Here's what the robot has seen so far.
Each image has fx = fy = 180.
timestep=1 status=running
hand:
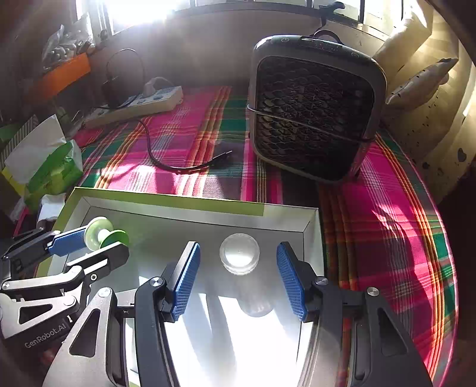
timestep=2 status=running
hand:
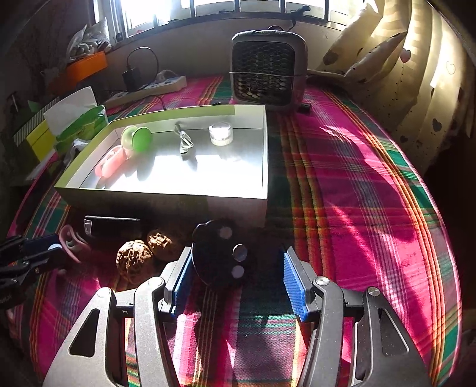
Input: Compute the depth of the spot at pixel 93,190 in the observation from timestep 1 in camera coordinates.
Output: 14.3 cm
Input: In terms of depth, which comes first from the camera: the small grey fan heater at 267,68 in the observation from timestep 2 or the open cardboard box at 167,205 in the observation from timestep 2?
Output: the open cardboard box
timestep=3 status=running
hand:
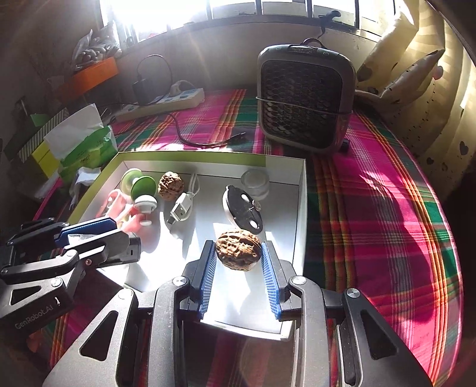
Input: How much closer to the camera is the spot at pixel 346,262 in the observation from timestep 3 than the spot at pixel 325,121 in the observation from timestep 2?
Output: 11.8 cm
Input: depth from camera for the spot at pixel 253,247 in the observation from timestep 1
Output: 12.1 cm
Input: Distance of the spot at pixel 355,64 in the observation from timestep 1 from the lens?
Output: 7.8 cm
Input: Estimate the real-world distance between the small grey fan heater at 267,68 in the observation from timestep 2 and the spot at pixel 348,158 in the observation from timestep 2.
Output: 16.1 cm
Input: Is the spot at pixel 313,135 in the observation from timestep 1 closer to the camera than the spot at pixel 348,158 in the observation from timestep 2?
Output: yes
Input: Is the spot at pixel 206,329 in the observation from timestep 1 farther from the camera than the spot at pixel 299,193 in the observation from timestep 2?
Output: no
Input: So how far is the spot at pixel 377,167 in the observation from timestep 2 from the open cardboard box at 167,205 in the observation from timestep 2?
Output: 23.6 cm
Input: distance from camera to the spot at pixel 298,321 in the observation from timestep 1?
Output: 10.3 cm
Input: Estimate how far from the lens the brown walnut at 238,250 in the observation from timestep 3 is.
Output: 10.7 cm
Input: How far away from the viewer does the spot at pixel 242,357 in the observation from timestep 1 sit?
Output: 9.0 cm
